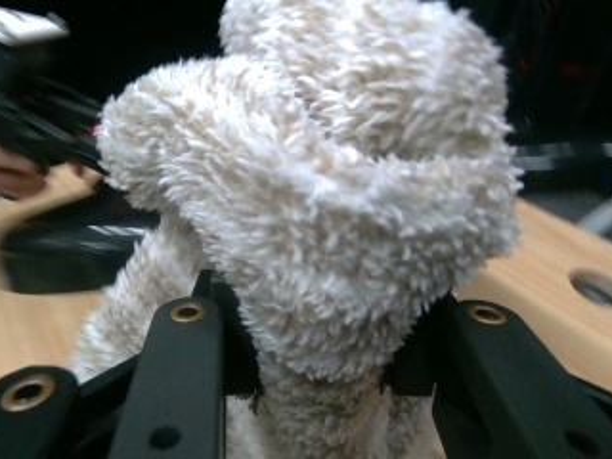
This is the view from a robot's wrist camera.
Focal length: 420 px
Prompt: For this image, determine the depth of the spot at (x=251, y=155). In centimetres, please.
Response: 6.4 centimetres

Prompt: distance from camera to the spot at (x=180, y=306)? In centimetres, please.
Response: 7.3 centimetres

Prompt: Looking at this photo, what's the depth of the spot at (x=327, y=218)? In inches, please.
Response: 2.4 inches

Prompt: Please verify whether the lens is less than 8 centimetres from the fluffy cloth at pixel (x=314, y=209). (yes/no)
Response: yes

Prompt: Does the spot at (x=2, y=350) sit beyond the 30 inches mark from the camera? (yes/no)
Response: no

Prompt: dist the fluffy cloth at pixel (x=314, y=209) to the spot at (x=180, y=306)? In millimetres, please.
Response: 32 millimetres

